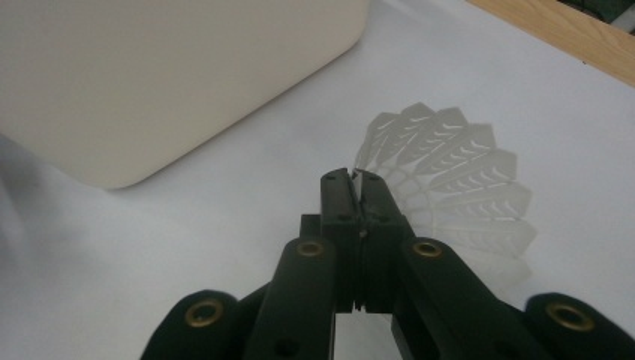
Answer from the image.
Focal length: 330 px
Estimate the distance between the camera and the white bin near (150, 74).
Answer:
0.158m.
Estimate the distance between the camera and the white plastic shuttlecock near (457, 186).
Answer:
0.158m.
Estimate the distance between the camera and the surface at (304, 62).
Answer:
0.234m.
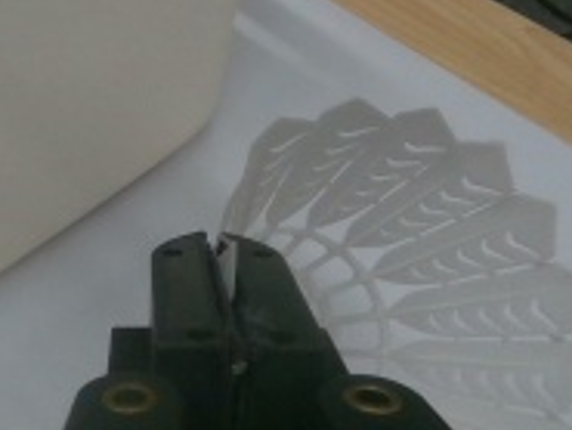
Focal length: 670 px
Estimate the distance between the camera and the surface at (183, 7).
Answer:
0.221m.
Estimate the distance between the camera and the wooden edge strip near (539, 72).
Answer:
0.407m.
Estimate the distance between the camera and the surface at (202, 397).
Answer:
0.079m.
